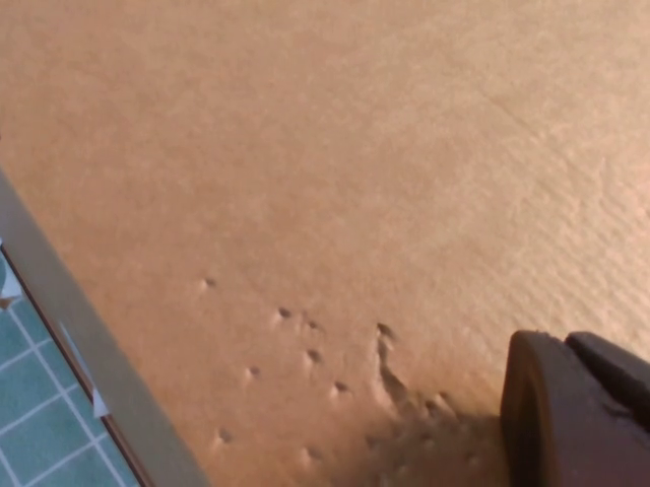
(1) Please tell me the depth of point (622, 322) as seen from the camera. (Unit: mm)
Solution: I'd say 130 mm.
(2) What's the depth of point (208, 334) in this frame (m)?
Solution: Somewhere near 0.119 m.
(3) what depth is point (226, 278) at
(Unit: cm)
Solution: About 12.4 cm.
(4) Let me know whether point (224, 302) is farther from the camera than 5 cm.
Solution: Yes.
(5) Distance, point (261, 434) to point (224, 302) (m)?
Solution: 0.027 m or so.
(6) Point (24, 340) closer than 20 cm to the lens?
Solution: No.
